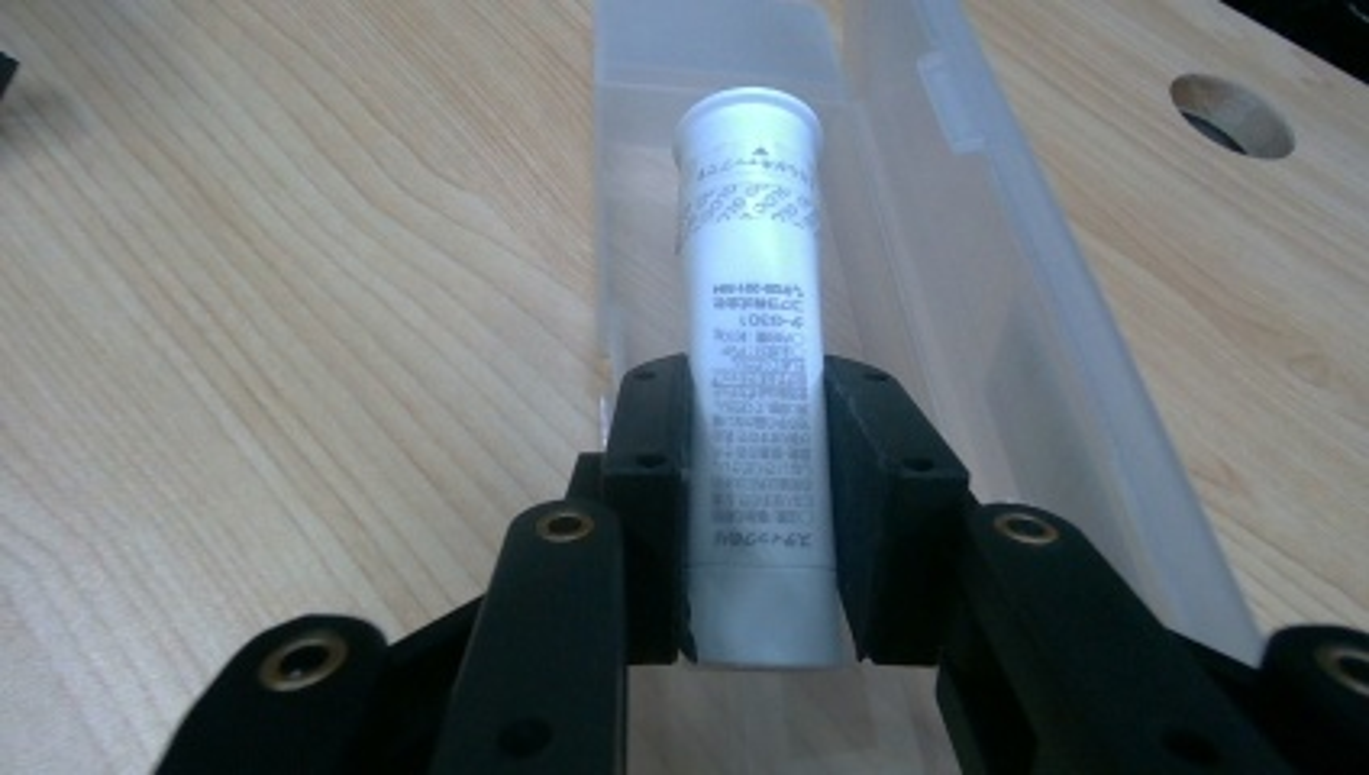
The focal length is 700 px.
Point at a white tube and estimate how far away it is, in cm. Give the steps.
Pixel: (750, 305)
Endpoints: (691, 381), (820, 376)
Span in the image = √((820 − 691)² + (381 − 376)²) = 129 px
Physical span ≈ 1.8 cm
Distance from the camera = focal length × physical span ÷ span in the image = 700 × 1.8 ÷ 129 = 9.8 cm
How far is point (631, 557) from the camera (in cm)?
7.8
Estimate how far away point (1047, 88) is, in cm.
26.1
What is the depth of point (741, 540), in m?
0.09
